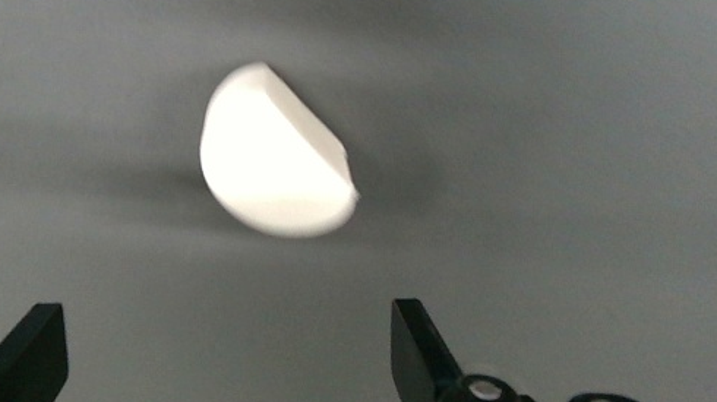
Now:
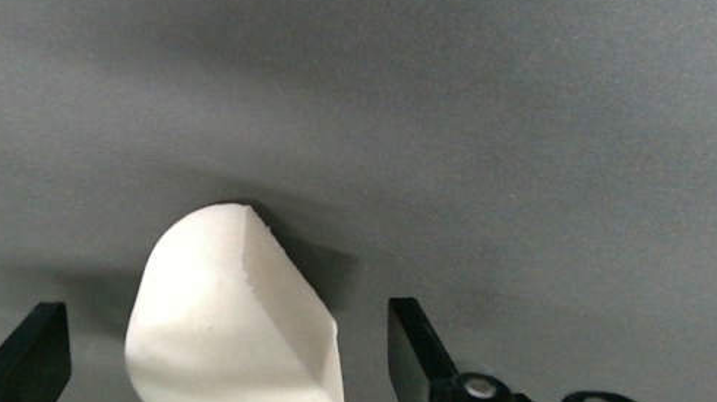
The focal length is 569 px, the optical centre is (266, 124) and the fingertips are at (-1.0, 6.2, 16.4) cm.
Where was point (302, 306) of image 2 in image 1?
[316, 129]
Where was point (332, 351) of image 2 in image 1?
[342, 162]
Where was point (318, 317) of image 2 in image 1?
[330, 139]
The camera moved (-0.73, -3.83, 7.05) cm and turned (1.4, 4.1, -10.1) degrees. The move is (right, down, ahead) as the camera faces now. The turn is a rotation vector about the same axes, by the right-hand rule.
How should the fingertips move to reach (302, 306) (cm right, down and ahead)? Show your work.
Match in image 1: (316, 129)
Lens distortion: small
Corrected for the turn = (316, 129) rotated by (-1.4, -4.1, 10.1) degrees = (273, 148)
Parallax in y = 148 - 306 = -158 px
Pixels from centre = 148 - 124 = 24 px
Depth = (focal length * move down - pixels from centre * move ahead) / parallax = (569 * (-3.83) - 24 * 7.05) / (-158) = (-2179.27 - 169.2) / (-158) = -2348.47 / (-158) = 14.9 cm
Right of the camera = (x - centre x) * depth / focal length = (302 - 266) * 14.9 / 569 = 0.9 cm
Down from the camera = (y - centre y) * depth / focal length = (306 - 124) * 14.9 / 569 = 4.8 cm
Offset = (right, down, depth) - fingertips = (0.9, 4.8, 14.9) - (-1.0, 6.2, 16.4) = (1.9, -1.4, -1.5) cm
Is that point where the fingertips would close? maybe
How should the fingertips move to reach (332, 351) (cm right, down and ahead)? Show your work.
Match in image 1: (342, 162)
Lens distortion: small
Corrected for the turn = (342, 162) rotated by (-1.4, -4.1, 10.1) degrees = (292, 185)
Parallax in y = 185 - 351 = -166 px
Pixels from centre = 185 - 124 = 61 px
Depth = (focal length * move down - pixels from centre * move ahead) / parallax = (569 * (-3.83) - 61 * 7.05) / (-166) = (-2179.27 - 430.05) / (-166) = -2609.32 / (-166) = 15.7 cm
Right of the camera = (x - centre x) * depth / focal length = (332 - 266) * 15.7 / 569 = 1.8 cm
Down from the camera = (y - centre y) * depth / focal length = (351 - 124) * 15.7 / 569 = 6.3 cm
Offset = (right, down, depth) - fingertips = (1.8, 6.3, 15.7) - (-1.0, 6.2, 16.4) = (2.8, 0.1, -0.7) cm
Is that point where the fingertips would close? maybe
